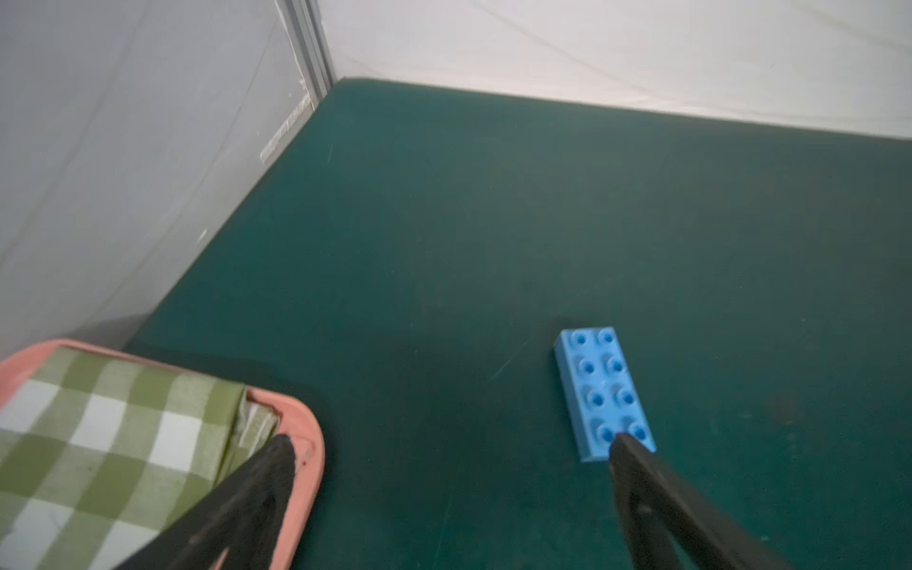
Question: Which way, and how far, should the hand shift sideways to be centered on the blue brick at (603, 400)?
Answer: 0.080 m to the right

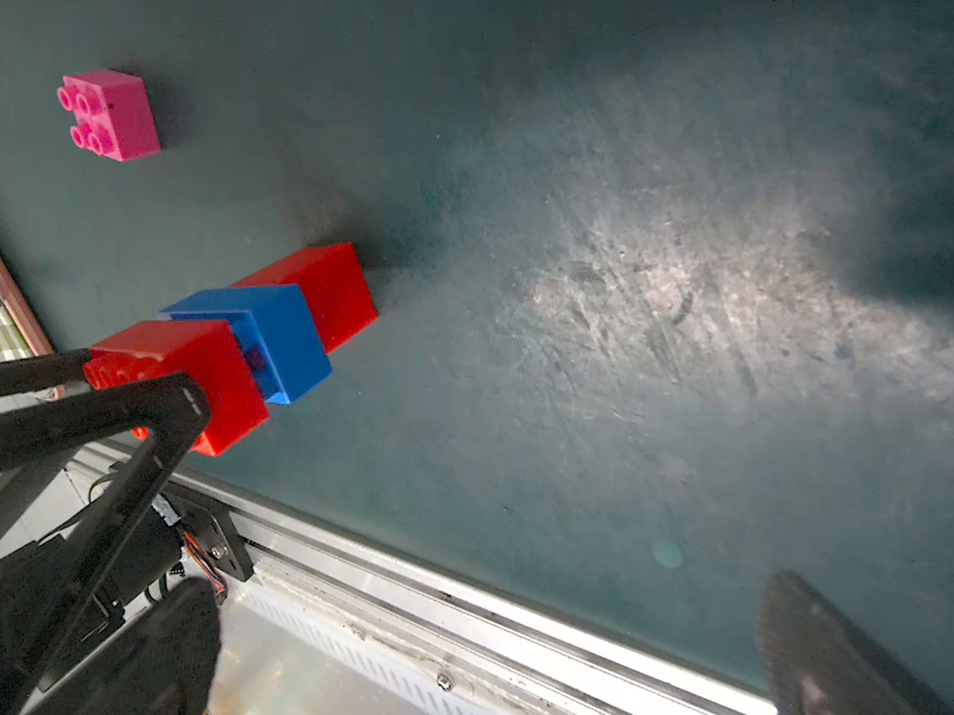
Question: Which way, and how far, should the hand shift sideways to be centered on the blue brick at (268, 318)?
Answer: 0.065 m to the left

